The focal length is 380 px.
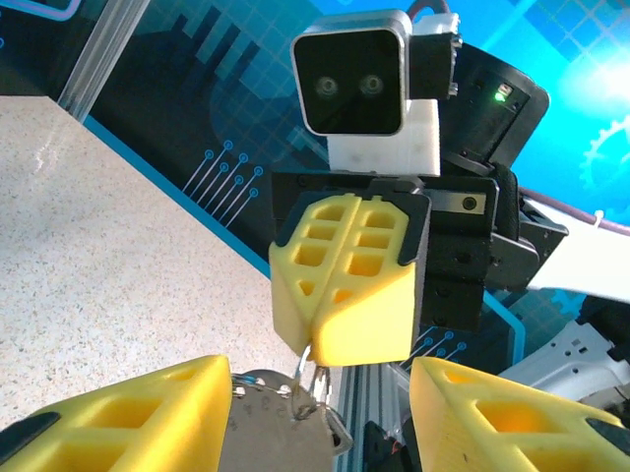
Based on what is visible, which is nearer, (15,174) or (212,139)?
(15,174)

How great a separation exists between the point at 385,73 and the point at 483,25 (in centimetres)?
57.2

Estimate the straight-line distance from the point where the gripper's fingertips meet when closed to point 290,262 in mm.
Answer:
43

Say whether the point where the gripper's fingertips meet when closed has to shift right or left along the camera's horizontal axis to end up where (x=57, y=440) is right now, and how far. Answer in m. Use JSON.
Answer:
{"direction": "left", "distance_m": 0.040}

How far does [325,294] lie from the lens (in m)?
0.11

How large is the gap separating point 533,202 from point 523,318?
1.769ft

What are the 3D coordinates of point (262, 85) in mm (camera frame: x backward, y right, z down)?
(-672, -92, -265)

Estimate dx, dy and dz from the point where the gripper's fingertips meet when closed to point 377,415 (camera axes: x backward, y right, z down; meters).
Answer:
(-0.539, 0.103, 0.265)

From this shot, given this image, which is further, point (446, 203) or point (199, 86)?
point (199, 86)

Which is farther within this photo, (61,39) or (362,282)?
(61,39)

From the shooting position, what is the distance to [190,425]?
69 millimetres

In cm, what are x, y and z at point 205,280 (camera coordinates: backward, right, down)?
(-59.3, -17.0, 7.0)

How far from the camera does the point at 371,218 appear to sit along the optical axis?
142 mm

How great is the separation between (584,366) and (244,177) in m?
0.59

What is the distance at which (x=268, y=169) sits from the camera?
0.72 meters

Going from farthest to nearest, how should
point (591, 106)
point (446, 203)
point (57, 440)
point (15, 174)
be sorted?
point (591, 106), point (15, 174), point (446, 203), point (57, 440)

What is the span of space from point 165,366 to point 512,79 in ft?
1.41

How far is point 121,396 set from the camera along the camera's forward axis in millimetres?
71

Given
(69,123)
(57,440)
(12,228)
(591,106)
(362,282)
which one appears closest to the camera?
(57,440)

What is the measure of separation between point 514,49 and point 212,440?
0.70 metres

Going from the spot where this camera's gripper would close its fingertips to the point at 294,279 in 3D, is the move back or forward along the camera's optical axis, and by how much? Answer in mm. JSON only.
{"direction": "forward", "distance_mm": 27}

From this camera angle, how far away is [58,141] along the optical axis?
1.955 feet

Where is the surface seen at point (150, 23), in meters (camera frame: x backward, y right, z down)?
(-0.664, -0.288, -0.372)

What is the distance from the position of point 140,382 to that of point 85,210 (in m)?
0.54

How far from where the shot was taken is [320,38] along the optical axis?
0.14 meters

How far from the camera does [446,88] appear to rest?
0.14 meters

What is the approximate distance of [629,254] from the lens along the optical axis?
0.30 meters
